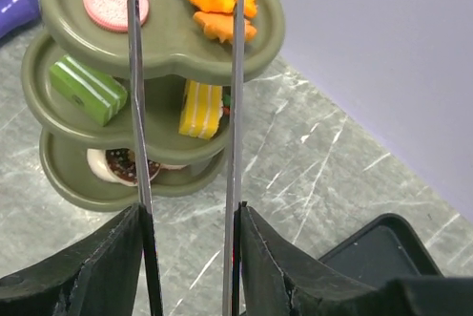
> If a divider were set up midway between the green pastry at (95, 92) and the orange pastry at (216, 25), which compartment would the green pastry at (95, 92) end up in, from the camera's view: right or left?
Left.
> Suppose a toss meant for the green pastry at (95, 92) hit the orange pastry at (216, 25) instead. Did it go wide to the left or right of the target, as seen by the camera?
Right.
